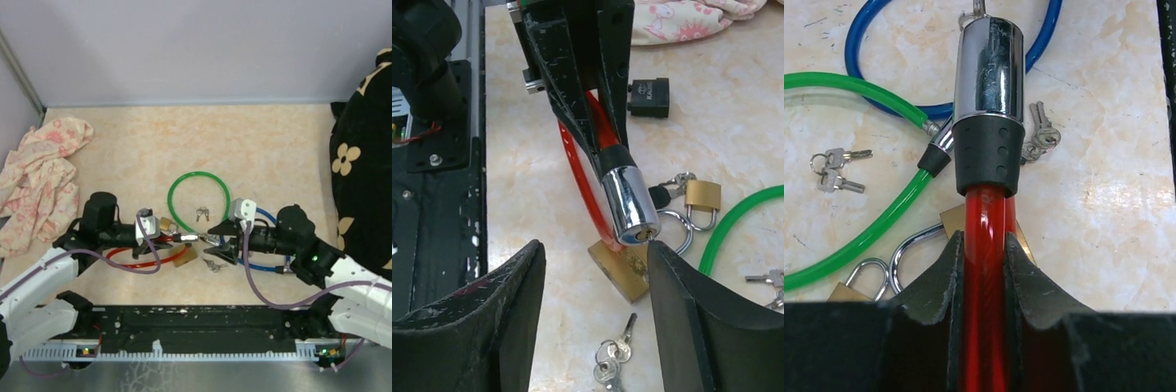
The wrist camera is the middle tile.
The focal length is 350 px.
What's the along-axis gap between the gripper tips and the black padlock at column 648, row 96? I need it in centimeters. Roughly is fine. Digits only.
30
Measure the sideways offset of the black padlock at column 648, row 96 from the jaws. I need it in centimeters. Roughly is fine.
right: 5
